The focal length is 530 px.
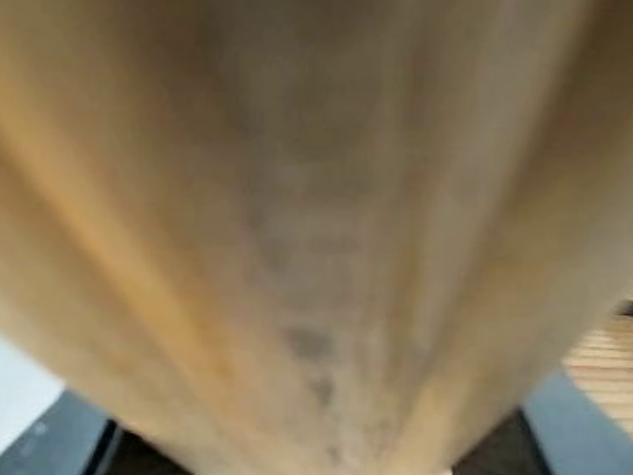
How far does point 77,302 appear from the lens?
0.05m

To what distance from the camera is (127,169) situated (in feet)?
0.14

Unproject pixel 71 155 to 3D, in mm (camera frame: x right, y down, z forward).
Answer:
(-19, -6, 44)

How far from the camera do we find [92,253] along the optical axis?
0.05 m

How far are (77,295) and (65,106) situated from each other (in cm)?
1.6

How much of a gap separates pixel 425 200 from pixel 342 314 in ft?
0.04

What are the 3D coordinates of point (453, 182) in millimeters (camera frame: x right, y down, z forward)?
(11, -4, 43)

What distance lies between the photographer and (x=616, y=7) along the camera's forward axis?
0.04m

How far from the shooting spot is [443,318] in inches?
1.95

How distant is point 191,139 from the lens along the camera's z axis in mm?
44

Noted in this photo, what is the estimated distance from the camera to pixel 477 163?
0.04 metres

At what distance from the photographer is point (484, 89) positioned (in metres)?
0.04

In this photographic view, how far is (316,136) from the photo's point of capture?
1.69 inches

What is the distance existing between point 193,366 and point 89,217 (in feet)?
0.06

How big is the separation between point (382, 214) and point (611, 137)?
0.02 m

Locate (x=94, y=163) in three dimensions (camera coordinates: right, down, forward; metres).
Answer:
(-0.018, -0.006, 0.044)

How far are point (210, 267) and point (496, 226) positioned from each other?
2.5 cm
